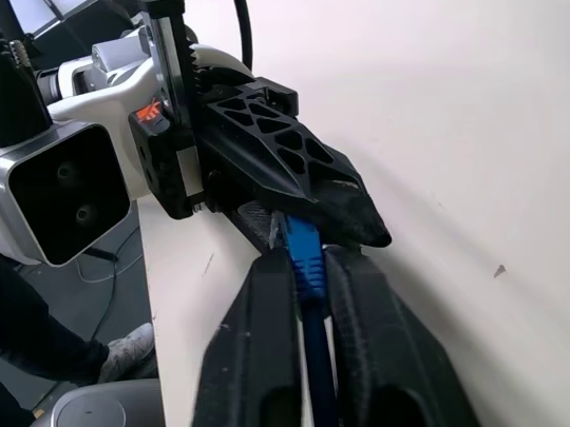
From the look of it, point (404, 255) is 194 mm from the camera.
The z-distance from the camera to point (217, 206) is 160 mm.
The distance from the camera to point (111, 99) comes out to 164 mm.
